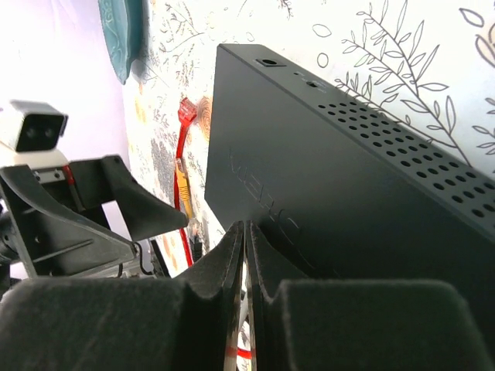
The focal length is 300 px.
What is the fingertip distance to the yellow plug located at 182,182? Reply in plain English.
Distance from the fingertips to the yellow plug located at 182,182: 17.8 centimetres.
